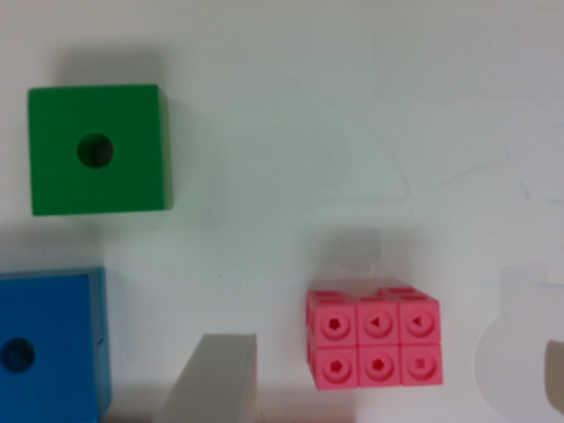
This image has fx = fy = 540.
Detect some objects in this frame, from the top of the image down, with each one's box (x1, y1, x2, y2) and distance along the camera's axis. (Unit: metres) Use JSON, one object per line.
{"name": "green block with hole", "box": [28, 85, 171, 215], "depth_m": 0.268}
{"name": "blue block with hole", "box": [0, 268, 111, 423], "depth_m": 0.255}
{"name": "pink plastic cube block", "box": [375, 286, 421, 298], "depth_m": 0.284}
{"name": "pink plastic cube block", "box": [307, 291, 345, 328], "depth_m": 0.272}
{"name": "pink plastic cube block", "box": [395, 293, 441, 344], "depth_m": 0.254}
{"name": "pink plastic cube block", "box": [308, 294, 356, 347], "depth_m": 0.257}
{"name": "pink plastic cube block", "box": [356, 296, 400, 345], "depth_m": 0.254}
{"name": "pink plastic cube block", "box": [400, 344, 442, 386], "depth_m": 0.257}
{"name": "pink plastic cube block", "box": [358, 345, 402, 388], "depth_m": 0.256}
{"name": "pink plastic cube block", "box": [310, 345, 358, 390], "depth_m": 0.256}

